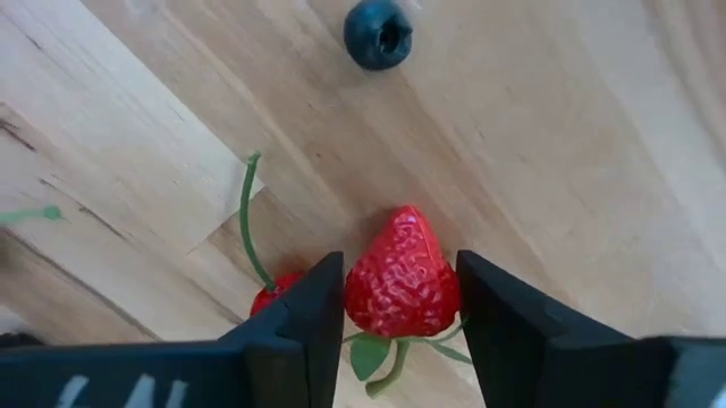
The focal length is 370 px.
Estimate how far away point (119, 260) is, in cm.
13.2
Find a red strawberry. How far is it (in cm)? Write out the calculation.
Position in the image: (402, 282)
Edges: (367, 252), (454, 317)
Size in pixels = √((454 - 367)² + (317 - 252)²) = 109 px
Physical size ≈ 2.8 cm
Depth = focal length · physical size / size in pixels = 370 · 2.8 / 109 = 9.5 cm
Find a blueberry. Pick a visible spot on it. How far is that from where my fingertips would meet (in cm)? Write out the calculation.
Where the fingertips would meet: pixel (405, 267), depth ≈ 10.9 cm
Blueberry: pixel (377, 32), depth ≈ 8.0 cm
Ahead = object depth - fingertip depth = 8.0 - 10.9 = -2.9 cm
Right of the fingertips ≈ -0.9 cm
Down from the fingertips ≈ -5.6 cm
Straight-line distance = √(ahead² + right² + down²) = √((-2.9)² + (-0.9)² + (-5.6)²) = 6.4 cm
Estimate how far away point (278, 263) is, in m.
0.124
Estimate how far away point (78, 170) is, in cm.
11.6
